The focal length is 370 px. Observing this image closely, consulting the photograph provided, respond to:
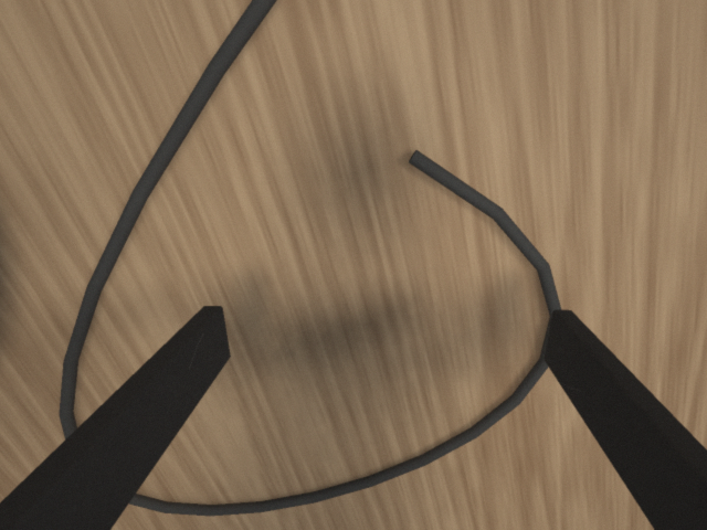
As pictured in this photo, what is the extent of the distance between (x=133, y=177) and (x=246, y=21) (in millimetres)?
71

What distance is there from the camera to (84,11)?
0.130 meters

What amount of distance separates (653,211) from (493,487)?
0.515 feet

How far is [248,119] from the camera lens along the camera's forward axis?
0.446 feet

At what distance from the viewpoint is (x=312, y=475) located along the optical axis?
200 mm

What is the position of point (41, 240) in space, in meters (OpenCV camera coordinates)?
(-0.122, -0.010, 0.164)

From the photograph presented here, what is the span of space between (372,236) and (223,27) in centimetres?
8.5

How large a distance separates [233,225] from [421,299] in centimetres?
8.1

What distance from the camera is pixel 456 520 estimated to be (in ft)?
0.665

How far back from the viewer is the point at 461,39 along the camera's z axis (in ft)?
0.386

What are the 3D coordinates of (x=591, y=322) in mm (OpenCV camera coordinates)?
(103, 25, 149)

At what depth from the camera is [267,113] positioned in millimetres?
134

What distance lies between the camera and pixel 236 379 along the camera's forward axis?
0.592 ft

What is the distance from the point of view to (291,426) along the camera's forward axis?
188 millimetres

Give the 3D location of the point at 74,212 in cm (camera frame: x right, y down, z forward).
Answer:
(-10.6, -2.0, 15.8)

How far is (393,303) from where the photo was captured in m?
0.156

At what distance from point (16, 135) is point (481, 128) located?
0.546ft
